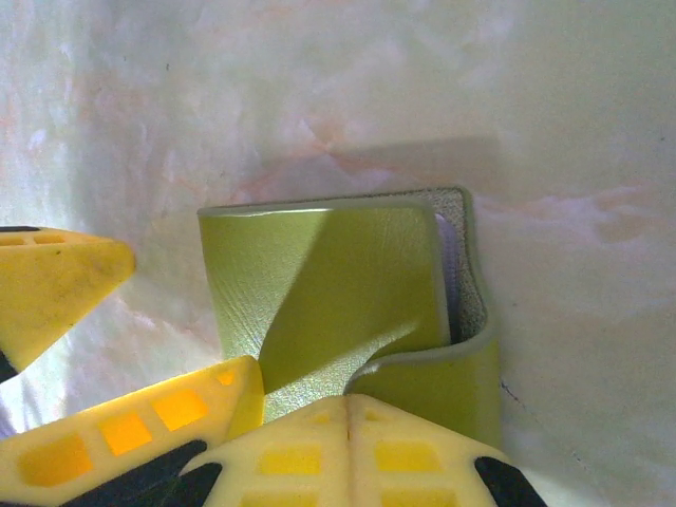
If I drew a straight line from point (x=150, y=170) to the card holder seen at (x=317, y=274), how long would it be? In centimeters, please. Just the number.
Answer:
9.9
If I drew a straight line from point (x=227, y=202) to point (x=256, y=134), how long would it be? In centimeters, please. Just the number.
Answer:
2.6
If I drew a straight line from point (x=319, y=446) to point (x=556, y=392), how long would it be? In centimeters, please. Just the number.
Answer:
4.9
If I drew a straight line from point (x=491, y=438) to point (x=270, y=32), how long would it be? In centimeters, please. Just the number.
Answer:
11.3
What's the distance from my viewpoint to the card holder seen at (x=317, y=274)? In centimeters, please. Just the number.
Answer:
9.5
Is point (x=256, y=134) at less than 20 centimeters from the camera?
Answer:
Yes
